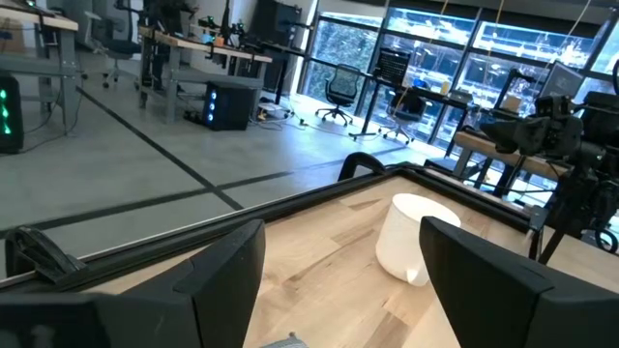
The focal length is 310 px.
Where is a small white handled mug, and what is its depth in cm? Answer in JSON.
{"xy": [398, 250], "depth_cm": 38.3}
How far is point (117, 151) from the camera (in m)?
2.468
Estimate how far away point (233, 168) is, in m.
2.657
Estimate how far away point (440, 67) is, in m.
4.526
